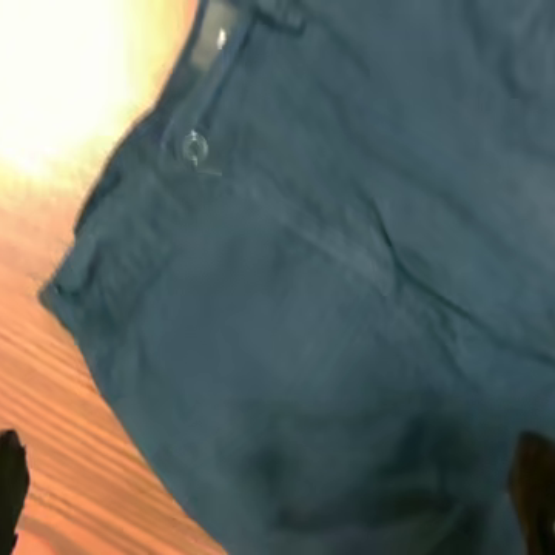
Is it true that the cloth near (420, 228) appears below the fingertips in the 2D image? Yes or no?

No.

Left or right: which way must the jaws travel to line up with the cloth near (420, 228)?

That's right.

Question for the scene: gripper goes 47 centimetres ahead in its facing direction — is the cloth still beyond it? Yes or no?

no

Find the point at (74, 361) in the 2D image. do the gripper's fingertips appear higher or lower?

In the 2D image, the gripper's fingertips appear lower than the point at (74, 361).

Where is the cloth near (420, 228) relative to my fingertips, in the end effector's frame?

Move 10.1 centimetres to the right, 4.7 centimetres down and 25.1 centimetres forward.

